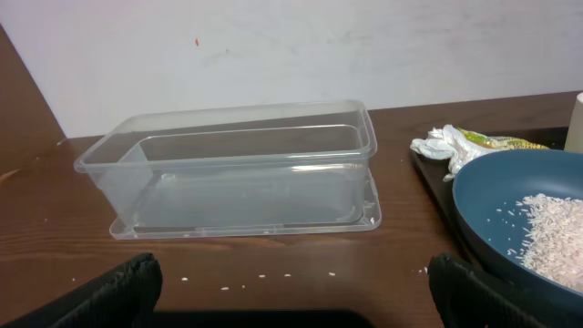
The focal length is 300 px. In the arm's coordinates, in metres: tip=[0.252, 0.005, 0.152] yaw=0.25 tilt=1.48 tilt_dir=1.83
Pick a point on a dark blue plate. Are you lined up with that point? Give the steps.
Dark blue plate: at (511, 174)
Going straight down, the gripper lands: below the image
Error right in the image ≈ 0.238 m
Error up in the image ≈ 0.217 m
Image right, in the arm's axes = (cos(yaw), sin(yaw)) = (cos(0.25), sin(0.25)) = (0.969, 0.247)
Image up, in the arm's axes = (-sin(yaw), cos(yaw)) = (-0.247, 0.969)
Move = error right × image right + error up × image up = 0.238 × (0.969, 0.247) + 0.217 × (-0.247, 0.969) = (0.177, 0.269) m
Target = tip + move = (0.252, 0.005) + (0.177, 0.269) = (0.429, 0.274) m
Length of the move = √(0.177² + 0.269²) = 0.322 m
Lined up (within 0.02 m)? 0.322 ≥ 0.02, so no
